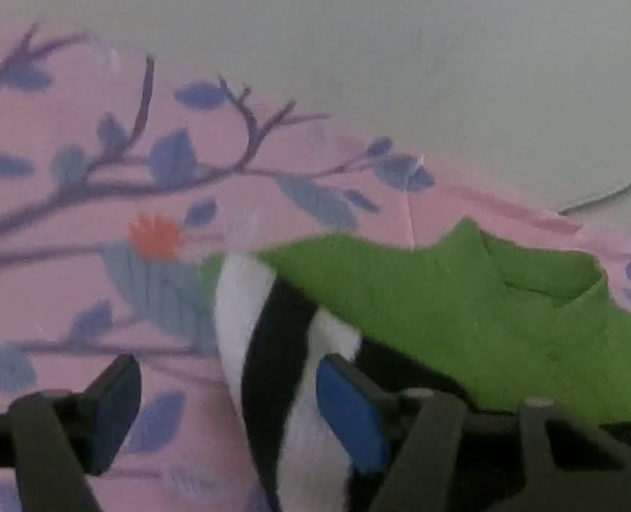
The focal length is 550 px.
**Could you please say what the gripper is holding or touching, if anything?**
The gripper's jaws are open with nothing clearly held between them, though one jaw overlaps the clothing in view and may be touching it.

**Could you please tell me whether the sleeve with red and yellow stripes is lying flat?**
The striped sleeve is actually black and white, not red and yellow.

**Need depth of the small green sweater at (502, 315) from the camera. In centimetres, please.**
29.3 cm

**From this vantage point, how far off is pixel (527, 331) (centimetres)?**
29.4 cm

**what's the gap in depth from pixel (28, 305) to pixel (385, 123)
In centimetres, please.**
14.5 cm

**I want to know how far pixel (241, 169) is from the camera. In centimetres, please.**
28.5 cm

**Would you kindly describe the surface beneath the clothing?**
It is a pink fabric or sheet printed with branches, bluish-purple leaves and an orange flower.

